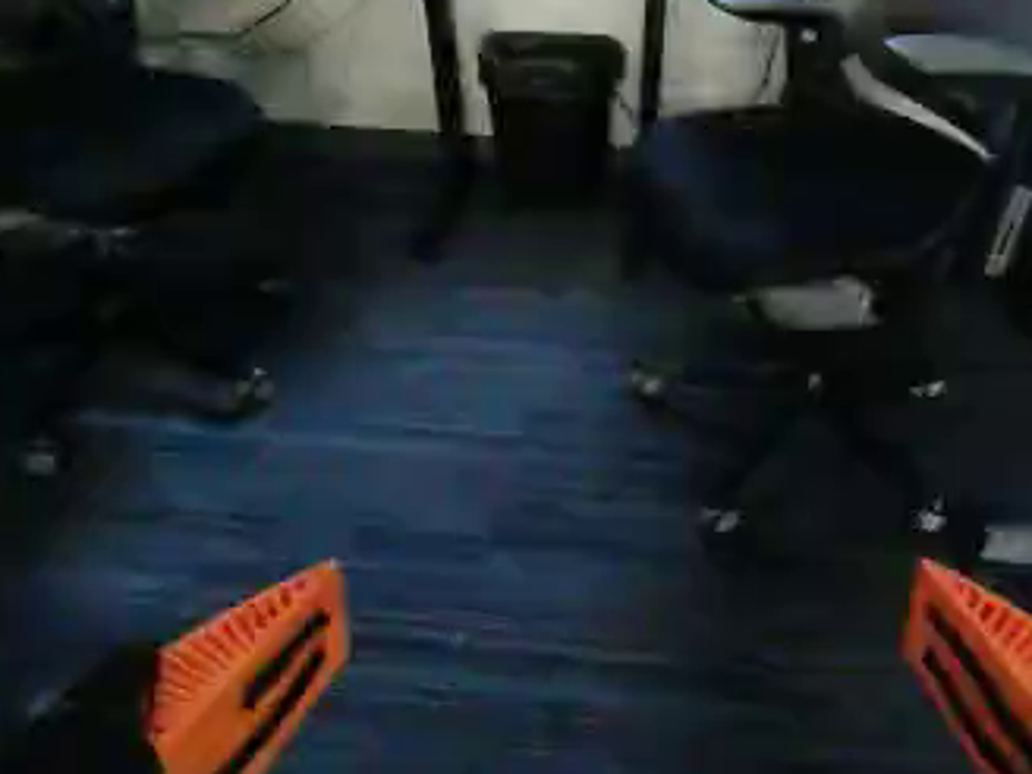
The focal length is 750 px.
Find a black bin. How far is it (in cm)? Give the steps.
Position in the image: (552, 83)
Edge pixels: (552, 36), (552, 202)
Span in pixels = 202 − 36 = 166 px
Actual span ≈ 42.5 cm
Depth = focal length × actual span / span in pixels = 750 × 42.5 / 166 = 192.0 cm
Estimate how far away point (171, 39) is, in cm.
221.3
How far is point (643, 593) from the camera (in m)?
1.169
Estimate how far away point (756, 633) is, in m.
1.118
